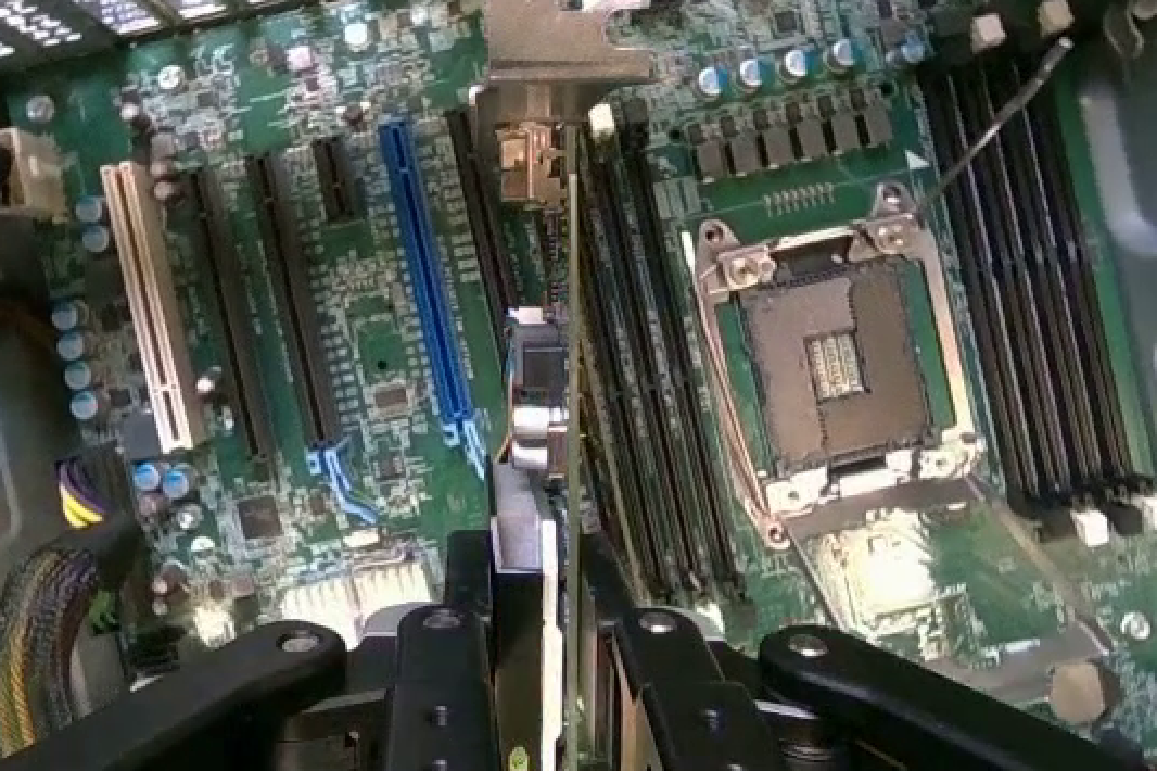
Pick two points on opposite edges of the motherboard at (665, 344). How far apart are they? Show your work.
Physical size ≈ 31.2 cm
Edge pixels: (82, 461), (1108, 256)
Apparent size = √((1108 - 82)² + (461 - 256)²) = 1046 px
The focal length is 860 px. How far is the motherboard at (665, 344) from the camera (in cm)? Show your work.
Distance from the camera = focal length · physical size / apparent size = 860 · 31.2 / 1046 = 25.7 cm
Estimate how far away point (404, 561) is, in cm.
26.0
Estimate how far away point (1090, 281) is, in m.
0.26
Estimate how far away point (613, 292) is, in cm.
25.9
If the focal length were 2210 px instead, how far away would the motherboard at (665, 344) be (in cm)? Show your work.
Distance from the camera = focal length · physical size / apparent size = 2210 · 31.2 / 1046 = 65.9 cm
